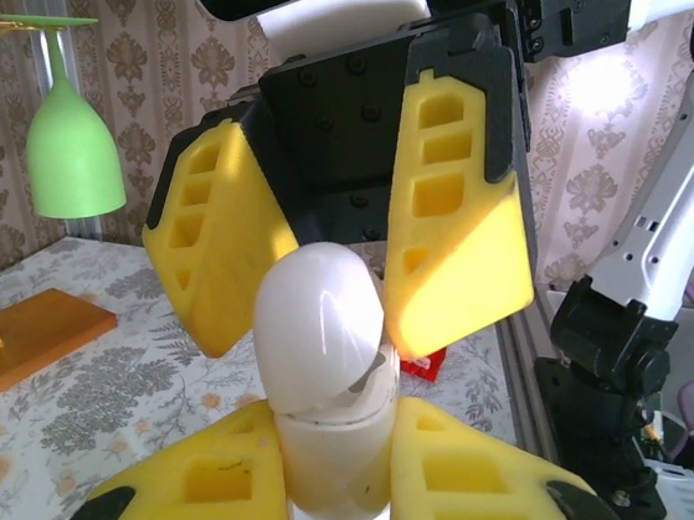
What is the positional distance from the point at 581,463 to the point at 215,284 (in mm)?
429

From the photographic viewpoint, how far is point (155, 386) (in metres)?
0.49

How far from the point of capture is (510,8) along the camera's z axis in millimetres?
132

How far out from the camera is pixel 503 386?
0.53 m

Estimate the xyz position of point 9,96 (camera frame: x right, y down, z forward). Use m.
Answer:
(-0.492, -0.239, 0.679)

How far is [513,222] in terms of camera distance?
9.4 cm

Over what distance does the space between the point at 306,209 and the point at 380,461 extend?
0.362 feet

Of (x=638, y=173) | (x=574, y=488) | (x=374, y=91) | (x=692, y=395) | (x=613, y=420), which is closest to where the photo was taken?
(x=574, y=488)

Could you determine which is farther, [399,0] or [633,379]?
[633,379]

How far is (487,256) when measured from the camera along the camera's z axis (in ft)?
0.31

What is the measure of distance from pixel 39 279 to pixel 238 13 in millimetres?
689

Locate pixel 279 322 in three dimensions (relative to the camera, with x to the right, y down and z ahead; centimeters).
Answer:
(-1.1, 1.0, 7.7)

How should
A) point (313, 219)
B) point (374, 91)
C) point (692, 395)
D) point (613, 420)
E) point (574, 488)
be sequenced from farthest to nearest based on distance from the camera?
point (692, 395), point (613, 420), point (313, 219), point (374, 91), point (574, 488)

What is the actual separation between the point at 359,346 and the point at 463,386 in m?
0.48

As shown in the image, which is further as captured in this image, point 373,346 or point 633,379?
point 633,379

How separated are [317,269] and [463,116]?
0.05 meters

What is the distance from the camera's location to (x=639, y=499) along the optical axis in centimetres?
39.6

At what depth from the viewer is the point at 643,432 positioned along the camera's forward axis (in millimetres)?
479

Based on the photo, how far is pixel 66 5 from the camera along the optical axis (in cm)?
70.6

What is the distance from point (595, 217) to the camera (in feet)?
2.31

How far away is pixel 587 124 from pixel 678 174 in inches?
12.56

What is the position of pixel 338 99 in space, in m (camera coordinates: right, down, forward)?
(-0.003, -0.049, 0.147)

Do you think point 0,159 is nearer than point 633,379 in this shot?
No
